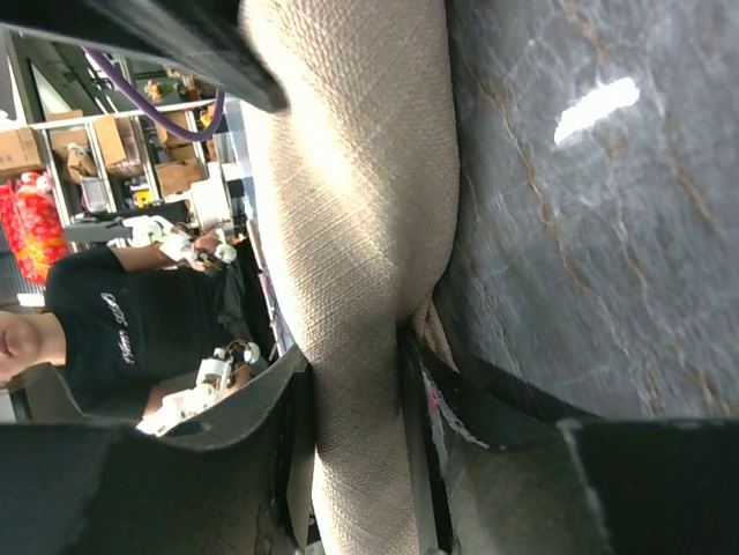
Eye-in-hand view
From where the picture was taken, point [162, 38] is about 96 millimetres away.
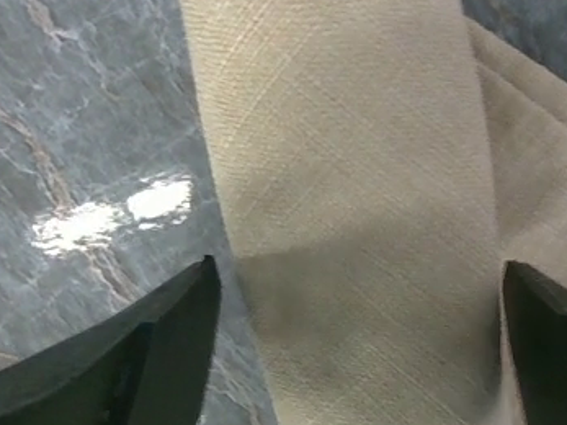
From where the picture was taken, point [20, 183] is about 165 millimetres away.
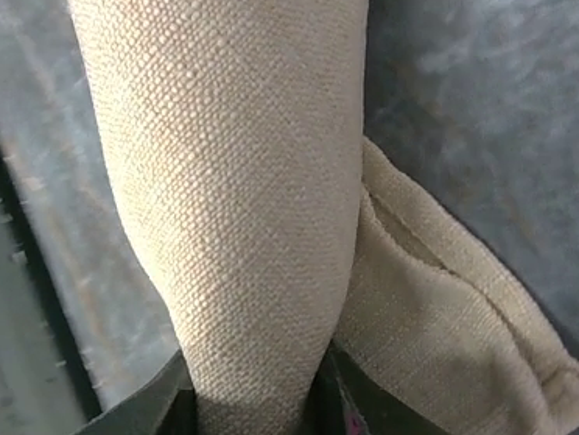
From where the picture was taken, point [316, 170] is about 103 millimetres away.
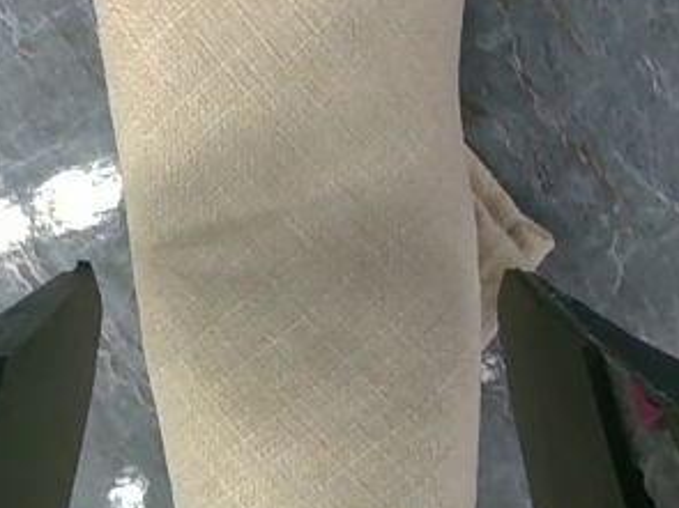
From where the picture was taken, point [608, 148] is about 182 millimetres away.
